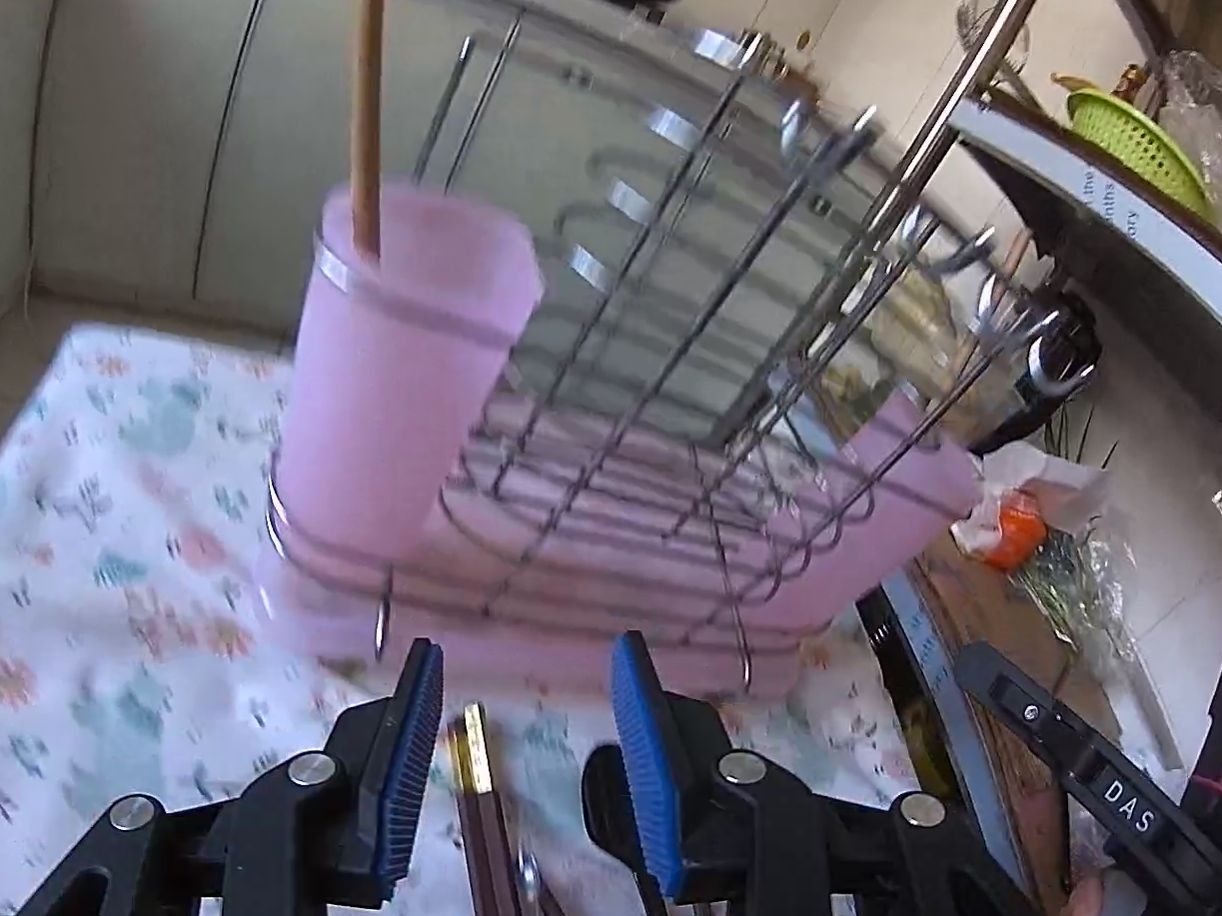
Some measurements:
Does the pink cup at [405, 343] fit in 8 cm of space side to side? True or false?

True.

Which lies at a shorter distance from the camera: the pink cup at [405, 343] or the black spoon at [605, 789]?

The pink cup.

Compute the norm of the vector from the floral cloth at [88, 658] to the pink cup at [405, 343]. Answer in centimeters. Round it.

17 cm.

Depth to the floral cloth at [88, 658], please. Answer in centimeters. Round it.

18 cm.

